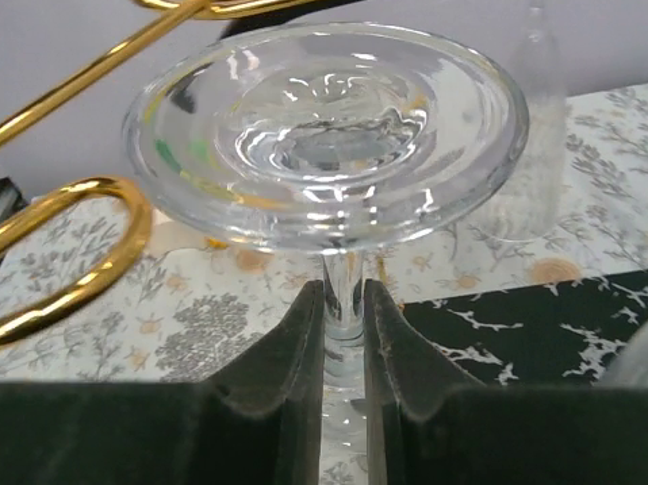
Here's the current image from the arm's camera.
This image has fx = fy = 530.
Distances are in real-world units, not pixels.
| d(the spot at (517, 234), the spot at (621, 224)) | 3.3 inches |
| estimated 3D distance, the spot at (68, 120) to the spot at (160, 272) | 8.7 inches |
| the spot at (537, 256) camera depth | 16.1 inches |
